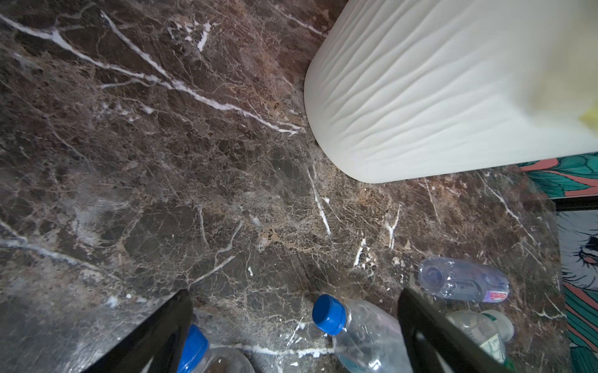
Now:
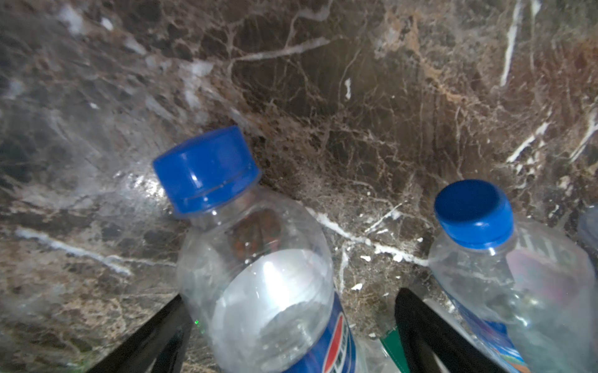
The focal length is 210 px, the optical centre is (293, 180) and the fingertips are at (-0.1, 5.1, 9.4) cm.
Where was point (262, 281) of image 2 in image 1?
out of view
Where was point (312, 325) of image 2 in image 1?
out of view
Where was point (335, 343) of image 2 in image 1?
out of view
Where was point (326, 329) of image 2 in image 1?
out of view
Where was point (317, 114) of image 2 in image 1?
[237, 290]
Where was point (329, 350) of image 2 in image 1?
out of view
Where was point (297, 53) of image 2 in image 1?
[220, 267]
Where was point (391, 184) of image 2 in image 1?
[291, 308]
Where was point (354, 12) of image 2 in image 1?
[243, 239]
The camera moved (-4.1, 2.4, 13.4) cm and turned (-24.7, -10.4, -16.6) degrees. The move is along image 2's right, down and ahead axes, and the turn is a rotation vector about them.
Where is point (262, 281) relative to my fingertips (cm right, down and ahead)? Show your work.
Match in image 1: out of view, so can't triangulate
Estimated depth ≈ 7.0 cm
Right of the camera ≈ -1.0 cm
Down from the camera ≈ 3.2 cm
From the fingertips = (right, down, depth) − fingertips = (-1.0, 3.2, 7.0) − (-0.1, 5.1, 9.4) = (-0.9, -1.9, -2.4) cm
Between the fingers? no
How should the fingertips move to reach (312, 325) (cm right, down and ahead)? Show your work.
Match in image 1: out of view, so can't triangulate
Estimated depth ≈ 7.5 cm
Right of the camera ≈ 0.7 cm
Down from the camera ≈ 4.9 cm
From the fingertips = (right, down, depth) − fingertips = (0.7, 4.9, 7.5) − (-0.1, 5.1, 9.4) = (0.8, -0.2, -1.9) cm
Between the fingers? maybe
